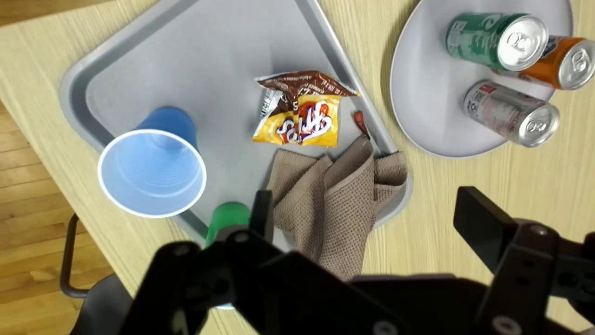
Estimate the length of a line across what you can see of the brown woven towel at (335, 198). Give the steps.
True span ≈ 15.1 cm
Endpoints: (272, 167), (375, 218)
Apparent span = √((375 − 272)² + (218 − 167)²) = 115 px
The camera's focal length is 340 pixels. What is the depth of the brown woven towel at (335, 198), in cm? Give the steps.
Distance = focal length × true span ÷ apparent span = 340 × 15.1 ÷ 115 = 44.6 cm
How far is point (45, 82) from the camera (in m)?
0.368
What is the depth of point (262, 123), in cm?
40.9
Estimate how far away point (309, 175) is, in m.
0.461
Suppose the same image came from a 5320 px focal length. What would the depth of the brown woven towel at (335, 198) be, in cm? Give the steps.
Distance = focal length × true span ÷ apparent span = 5320 × 15.1 ÷ 115 = 698.5 cm
